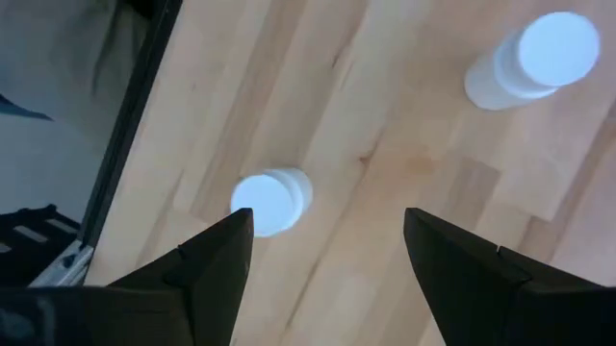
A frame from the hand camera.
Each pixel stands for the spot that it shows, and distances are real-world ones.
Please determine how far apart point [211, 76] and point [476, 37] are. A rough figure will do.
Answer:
207 millimetres
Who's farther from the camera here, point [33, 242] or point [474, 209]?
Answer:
point [33, 242]
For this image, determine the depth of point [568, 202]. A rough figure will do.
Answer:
219 millimetres
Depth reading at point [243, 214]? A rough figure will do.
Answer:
99 millimetres
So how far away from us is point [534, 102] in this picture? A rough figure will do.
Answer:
219 millimetres
